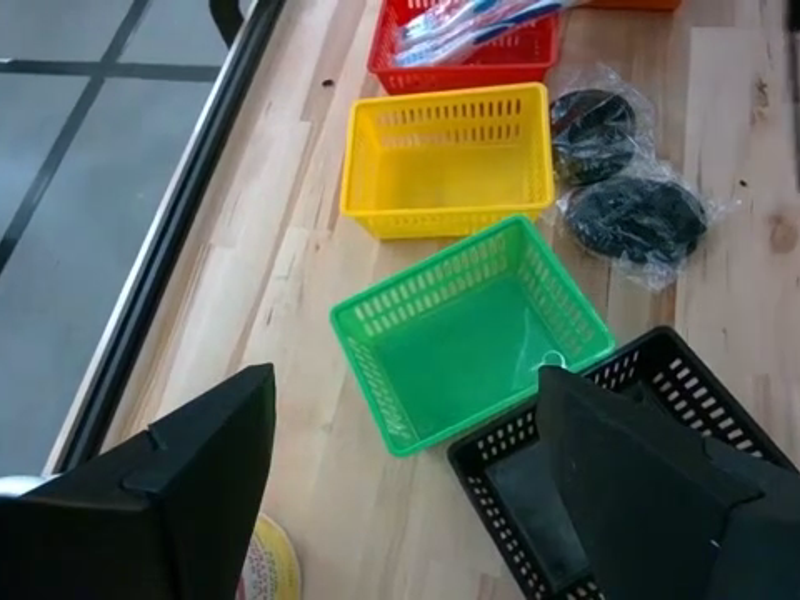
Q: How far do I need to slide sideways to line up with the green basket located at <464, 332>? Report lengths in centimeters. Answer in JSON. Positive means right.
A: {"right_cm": 6.7}
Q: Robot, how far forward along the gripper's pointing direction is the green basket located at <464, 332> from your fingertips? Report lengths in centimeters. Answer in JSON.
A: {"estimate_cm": 27.5}
